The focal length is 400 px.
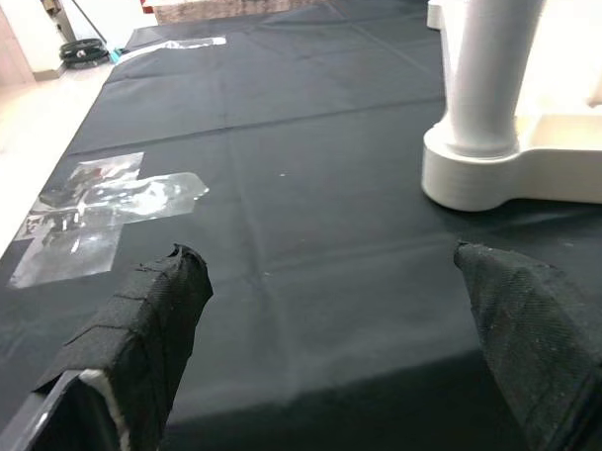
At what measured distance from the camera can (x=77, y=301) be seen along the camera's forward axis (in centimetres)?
21.6

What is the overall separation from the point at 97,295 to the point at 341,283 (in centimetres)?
13.1

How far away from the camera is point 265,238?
239 mm

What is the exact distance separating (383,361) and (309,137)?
0.723 feet

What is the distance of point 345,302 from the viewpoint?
0.194m

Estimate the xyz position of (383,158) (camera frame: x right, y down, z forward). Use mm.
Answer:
(63, -50, 306)

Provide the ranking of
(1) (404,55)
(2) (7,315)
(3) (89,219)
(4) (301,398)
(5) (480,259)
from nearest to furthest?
(5) (480,259)
(4) (301,398)
(2) (7,315)
(3) (89,219)
(1) (404,55)

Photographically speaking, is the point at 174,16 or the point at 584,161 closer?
the point at 584,161

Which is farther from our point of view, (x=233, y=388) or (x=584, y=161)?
(x=584, y=161)

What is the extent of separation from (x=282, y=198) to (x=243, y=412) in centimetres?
14.8

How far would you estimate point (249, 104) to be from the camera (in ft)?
1.358

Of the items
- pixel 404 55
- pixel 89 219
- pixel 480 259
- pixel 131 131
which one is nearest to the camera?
pixel 480 259

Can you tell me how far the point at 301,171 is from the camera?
0.301 meters

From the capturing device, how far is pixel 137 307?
7.1 cm

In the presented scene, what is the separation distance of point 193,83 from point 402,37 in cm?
31.3

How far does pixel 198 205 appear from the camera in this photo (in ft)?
0.906

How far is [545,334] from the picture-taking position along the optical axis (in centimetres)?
6.9

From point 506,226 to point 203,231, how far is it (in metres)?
0.178

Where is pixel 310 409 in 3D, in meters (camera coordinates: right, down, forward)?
(0.004, 0.072, 0.157)

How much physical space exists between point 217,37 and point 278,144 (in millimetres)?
416

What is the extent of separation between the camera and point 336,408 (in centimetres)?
15.7

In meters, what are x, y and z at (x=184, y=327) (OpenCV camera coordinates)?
(-0.025, 0.022, 0.087)

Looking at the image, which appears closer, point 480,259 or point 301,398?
point 480,259
